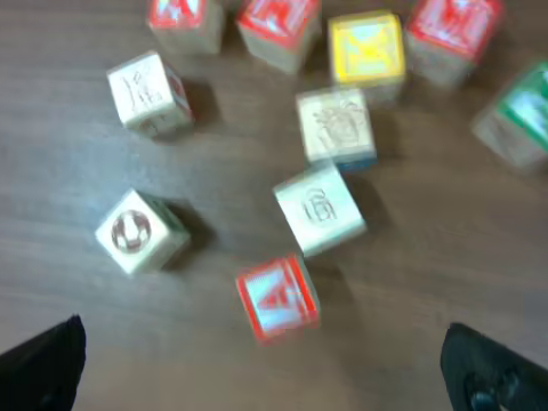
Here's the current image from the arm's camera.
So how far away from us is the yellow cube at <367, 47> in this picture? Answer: 0.173 m
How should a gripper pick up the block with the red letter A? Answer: Close the fingers gently on two opposite sides of it, taking care not to knock the pale block touching its corner.
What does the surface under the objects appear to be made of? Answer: It appears to be made of wood, or something with a wood-grain finish.
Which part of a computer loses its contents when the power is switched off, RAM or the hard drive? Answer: RAM
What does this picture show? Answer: Several small toy blocks with letters and pictures on their faces are scattered on a brown surface, with two dark gripper fingers at the lower corners.
